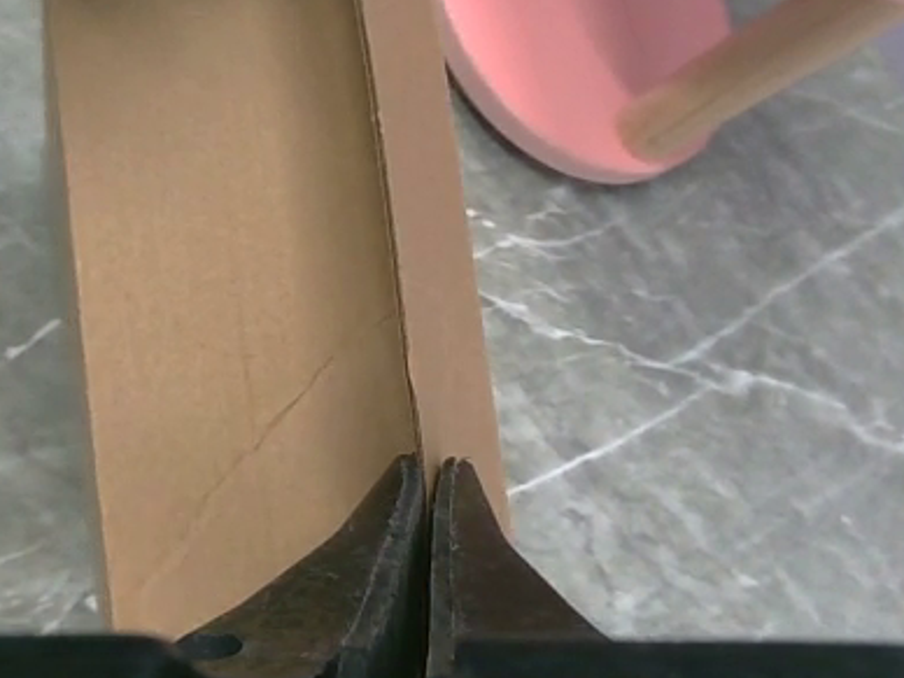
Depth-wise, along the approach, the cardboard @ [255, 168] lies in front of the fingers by 6.3 cm.
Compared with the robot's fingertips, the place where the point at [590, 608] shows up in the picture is lower.
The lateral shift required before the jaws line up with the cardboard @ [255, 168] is 3.6 cm to the left.
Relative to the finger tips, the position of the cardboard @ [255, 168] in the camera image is higher.
